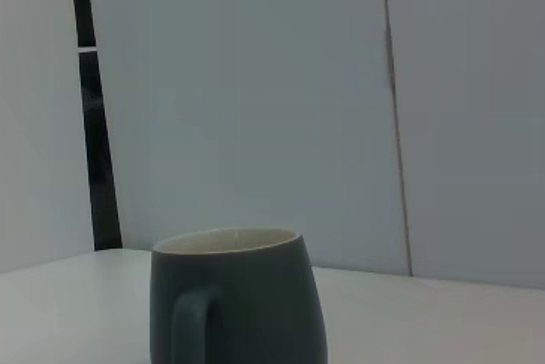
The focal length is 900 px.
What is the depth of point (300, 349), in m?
0.459
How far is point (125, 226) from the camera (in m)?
1.036
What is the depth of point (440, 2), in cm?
68.7
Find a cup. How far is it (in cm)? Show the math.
Location: (237, 336)
Opposite edges: (151, 332), (321, 322)
Apparent span = sqrt((321 - 151)^2 + (332 - 322)^2) = 170 px
Physical span: about 8.9 cm
Depth = focal length * physical span / apparent span = 900 * 8.9 / 170 = 47.1 cm
